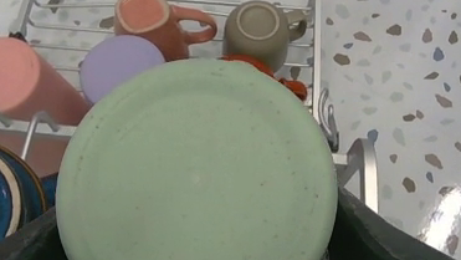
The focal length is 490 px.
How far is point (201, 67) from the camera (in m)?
0.12
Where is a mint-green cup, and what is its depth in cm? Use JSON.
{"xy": [196, 185], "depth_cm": 10.4}
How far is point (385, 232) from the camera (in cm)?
10.5
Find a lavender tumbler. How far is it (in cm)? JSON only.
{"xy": [118, 59], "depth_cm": 34.0}
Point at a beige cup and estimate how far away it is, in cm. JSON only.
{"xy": [260, 30], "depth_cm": 44.3}
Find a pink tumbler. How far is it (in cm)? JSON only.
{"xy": [3, 74], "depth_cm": 33.3}
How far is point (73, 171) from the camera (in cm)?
10.7
